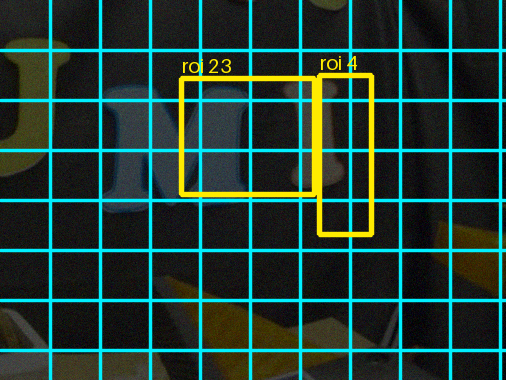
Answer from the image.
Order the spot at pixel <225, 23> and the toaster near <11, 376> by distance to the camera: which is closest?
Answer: The toaster near <11, 376>
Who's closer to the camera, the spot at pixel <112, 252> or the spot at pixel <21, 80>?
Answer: The spot at pixel <21, 80>
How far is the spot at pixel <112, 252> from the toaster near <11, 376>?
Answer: 31.6 centimetres
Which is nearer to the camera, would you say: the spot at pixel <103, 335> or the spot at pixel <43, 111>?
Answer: The spot at pixel <43, 111>
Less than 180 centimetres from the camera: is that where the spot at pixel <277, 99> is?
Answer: Yep
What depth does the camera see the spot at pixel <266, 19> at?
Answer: 78.4 centimetres
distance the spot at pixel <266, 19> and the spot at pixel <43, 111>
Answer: 49.7 centimetres
